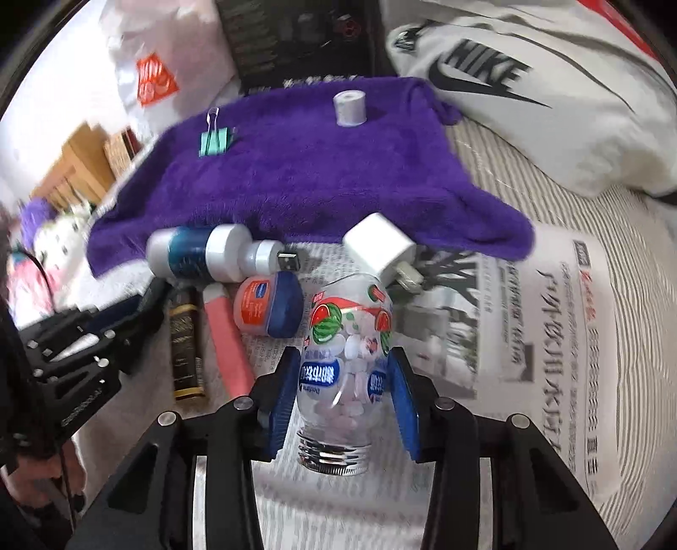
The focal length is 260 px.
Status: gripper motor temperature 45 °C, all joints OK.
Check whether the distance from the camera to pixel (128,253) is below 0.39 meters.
yes
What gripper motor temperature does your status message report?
45 °C.
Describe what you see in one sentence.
A gripper with blue pads is around a clear candy bottle with a watermelon design, over newspaper strewn with small items, with a purple towel and a white Nike bag behind.
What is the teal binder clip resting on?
The purple towel.
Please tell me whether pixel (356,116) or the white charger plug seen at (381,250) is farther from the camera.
pixel (356,116)
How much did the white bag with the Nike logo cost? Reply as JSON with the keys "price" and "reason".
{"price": null, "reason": "The photo doesn't show what the bag cost, so I can't tell."}
